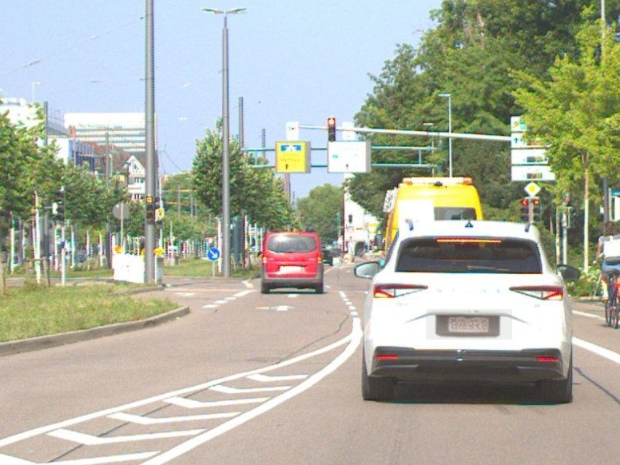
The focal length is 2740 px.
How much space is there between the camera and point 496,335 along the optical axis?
22.6m

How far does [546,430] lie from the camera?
22979 mm

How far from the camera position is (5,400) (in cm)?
2668

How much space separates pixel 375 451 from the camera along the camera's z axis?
67.3 feet

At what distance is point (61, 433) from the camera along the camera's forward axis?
71.5 feet

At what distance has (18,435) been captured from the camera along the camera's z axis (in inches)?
857

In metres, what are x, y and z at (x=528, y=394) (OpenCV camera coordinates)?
(1.82, 1.34, 22.76)

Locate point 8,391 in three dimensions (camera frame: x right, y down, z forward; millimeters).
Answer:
(-3075, 1619, 28105)

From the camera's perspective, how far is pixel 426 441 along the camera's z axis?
848 inches

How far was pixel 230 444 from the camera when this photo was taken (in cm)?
2103

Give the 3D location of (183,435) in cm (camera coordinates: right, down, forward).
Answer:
(-101, 162, 2193)

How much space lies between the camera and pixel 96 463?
1916cm
